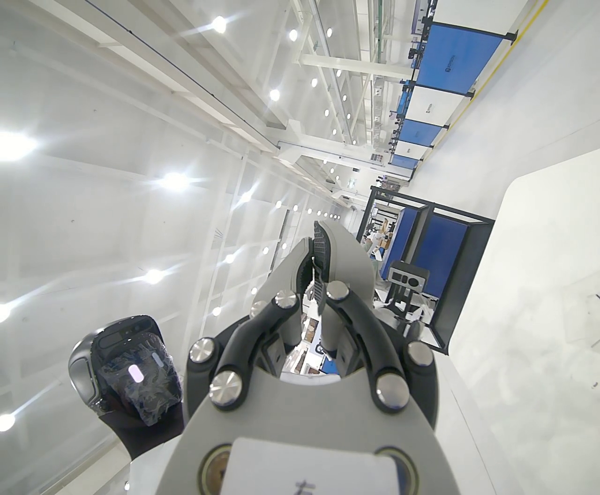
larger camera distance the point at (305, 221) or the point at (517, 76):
the point at (305, 221)
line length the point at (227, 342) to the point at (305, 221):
7.16 m
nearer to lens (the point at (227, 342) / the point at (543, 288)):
the point at (227, 342)
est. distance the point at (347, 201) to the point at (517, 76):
4.58 m
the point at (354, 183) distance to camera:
6.44 m
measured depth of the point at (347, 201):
6.74 m
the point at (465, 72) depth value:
3.43 m
